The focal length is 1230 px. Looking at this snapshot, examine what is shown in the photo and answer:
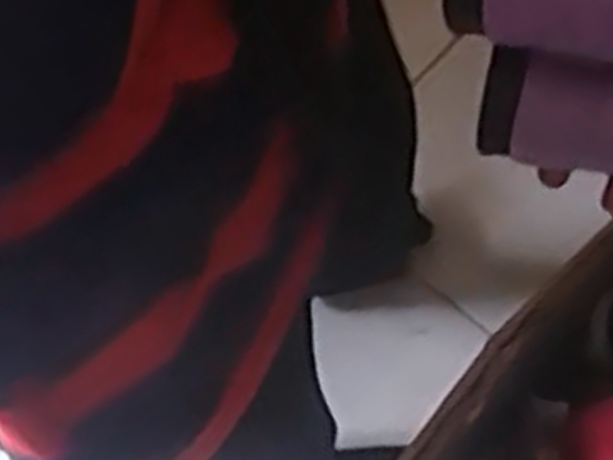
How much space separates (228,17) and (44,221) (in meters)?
0.090

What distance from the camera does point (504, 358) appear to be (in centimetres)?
55.5

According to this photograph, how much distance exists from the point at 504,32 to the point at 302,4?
0.334 feet

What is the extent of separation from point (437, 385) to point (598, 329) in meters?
0.711

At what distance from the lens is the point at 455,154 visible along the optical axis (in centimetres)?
141.8

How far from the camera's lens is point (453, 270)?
1.432 m

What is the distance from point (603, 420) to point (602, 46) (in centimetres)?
21.7

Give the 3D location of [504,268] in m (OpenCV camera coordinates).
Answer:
(0.225, 0.044, 1.394)

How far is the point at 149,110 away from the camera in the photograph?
0.409 m

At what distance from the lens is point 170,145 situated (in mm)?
426

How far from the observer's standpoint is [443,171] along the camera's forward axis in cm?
141.8

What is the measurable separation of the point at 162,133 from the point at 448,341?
929 millimetres

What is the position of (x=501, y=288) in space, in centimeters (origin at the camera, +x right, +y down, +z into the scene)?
(22.3, 6.8, 140.1)

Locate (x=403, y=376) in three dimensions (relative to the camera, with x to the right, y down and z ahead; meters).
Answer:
(0.103, 0.155, 1.304)

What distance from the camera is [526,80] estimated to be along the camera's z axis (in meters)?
0.395

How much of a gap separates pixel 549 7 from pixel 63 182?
0.165 meters

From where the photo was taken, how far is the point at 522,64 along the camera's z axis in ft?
1.294

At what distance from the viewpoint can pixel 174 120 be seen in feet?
1.373
